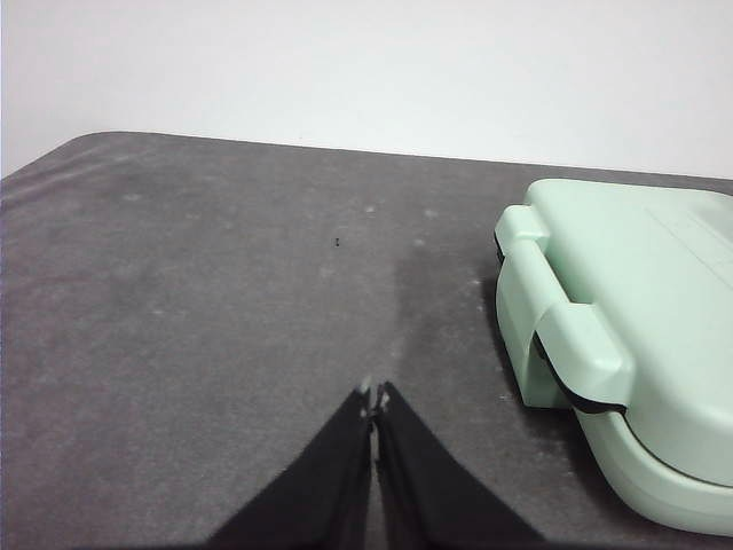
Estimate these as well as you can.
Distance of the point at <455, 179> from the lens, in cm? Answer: Maybe 63.5 cm.
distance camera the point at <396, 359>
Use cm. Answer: That's 33.4 cm.
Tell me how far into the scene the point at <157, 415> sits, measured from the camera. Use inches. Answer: 11.0 in, roughly.
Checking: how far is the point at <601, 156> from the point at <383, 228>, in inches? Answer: It comes to 15.3 in.
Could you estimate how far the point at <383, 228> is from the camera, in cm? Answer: The depth is 49.9 cm.
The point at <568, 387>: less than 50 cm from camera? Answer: yes
